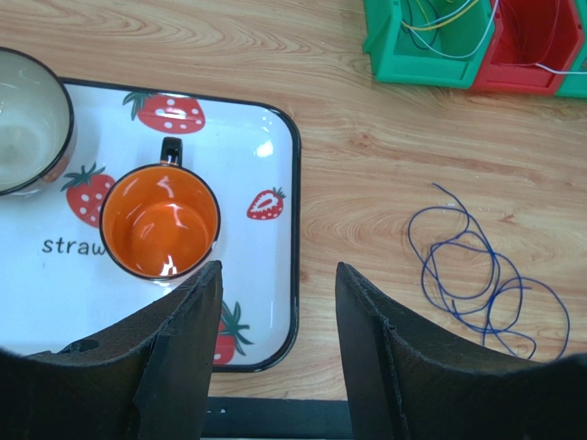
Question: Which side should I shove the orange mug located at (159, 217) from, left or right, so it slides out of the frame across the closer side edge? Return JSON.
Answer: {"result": "right"}

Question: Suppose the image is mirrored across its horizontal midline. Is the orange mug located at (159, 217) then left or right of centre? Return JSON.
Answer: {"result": "left"}

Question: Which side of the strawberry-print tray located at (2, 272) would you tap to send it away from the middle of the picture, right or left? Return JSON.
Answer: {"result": "right"}

